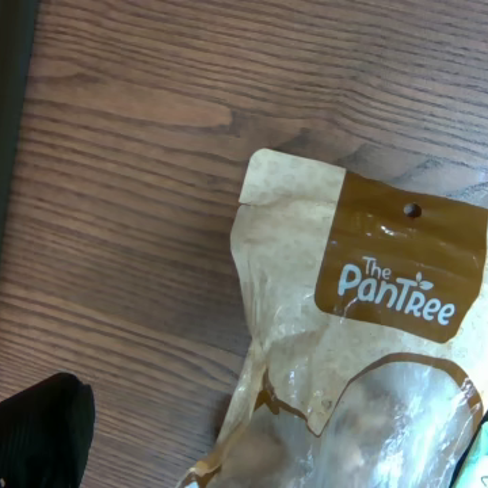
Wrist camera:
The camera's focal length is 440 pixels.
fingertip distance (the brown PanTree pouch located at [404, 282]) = 0.100m
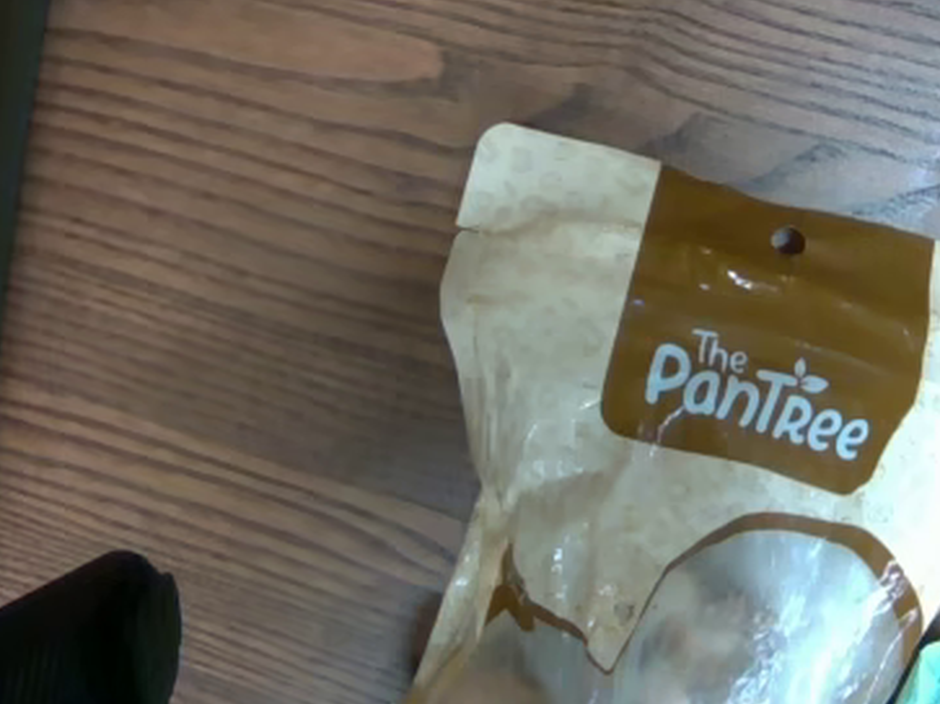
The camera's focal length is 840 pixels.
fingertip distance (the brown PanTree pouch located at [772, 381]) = 0.100m
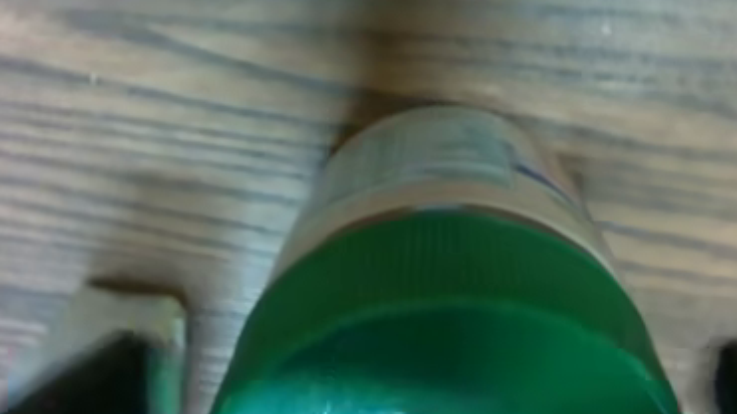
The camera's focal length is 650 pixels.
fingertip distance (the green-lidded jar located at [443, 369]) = 0.023m
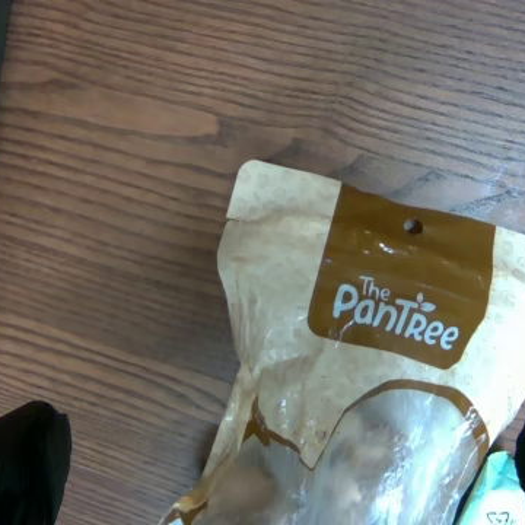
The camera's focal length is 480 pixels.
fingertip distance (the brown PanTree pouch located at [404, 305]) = 0.100m
